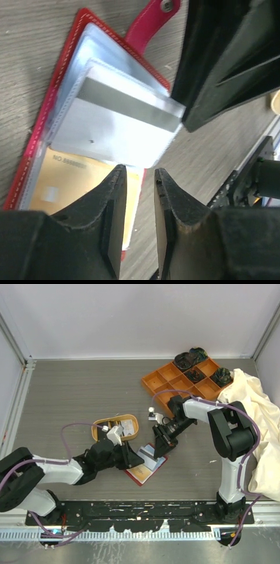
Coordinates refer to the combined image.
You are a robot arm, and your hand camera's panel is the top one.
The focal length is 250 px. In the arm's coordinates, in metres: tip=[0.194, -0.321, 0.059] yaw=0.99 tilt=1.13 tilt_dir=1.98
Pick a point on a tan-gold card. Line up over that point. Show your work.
Tan-gold card: pixel (71, 183)
Going straight down, the gripper lands at: (99, 167)
Error right in the picture ≈ -0.021 m
Error up in the picture ≈ -0.009 m
Picture right, in the arm's axes = (cos(yaw), sin(yaw)) = (cos(0.99), sin(0.99)) = (0.549, 0.836)
Picture up, in the arm's axes = (-sin(yaw), cos(yaw)) = (-0.836, 0.549)
Move = error right × picture right + error up × picture up = -0.021 × (0.549, 0.836) + (-0.009) × (-0.836, 0.549) = (-0.004, -0.022) m
New position = tip + move = (0.194, -0.321) + (-0.004, -0.022) = (0.190, -0.343) m
Length of the move = √((-0.004)² + (-0.022)²) = 0.022 m
Lined up to begin with (within 0.02 m)? 0.022 ≥ 0.02, so no
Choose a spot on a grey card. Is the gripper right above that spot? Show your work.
Grey card: pixel (123, 125)
Going straight down, the gripper lands at: (99, 167)
Error right in the picture ≈ 0.004 m
Error up in the picture ≈ 0.028 m
Picture right, in the arm's axes = (cos(yaw), sin(yaw)) = (cos(0.99), sin(0.99)) = (0.549, 0.836)
Picture up, in the arm's axes = (-sin(yaw), cos(yaw)) = (-0.836, 0.549)
Move = error right × picture right + error up × picture up = 0.004 × (0.549, 0.836) + 0.028 × (-0.836, 0.549) = (-0.021, 0.019) m
New position = tip + move = (0.194, -0.321) + (-0.021, 0.019) = (0.173, -0.302) m
Length of the move = √((-0.021)² + 0.019²) = 0.028 m
Lined up (within 0.02 m)? 0.028 ≥ 0.02, so no
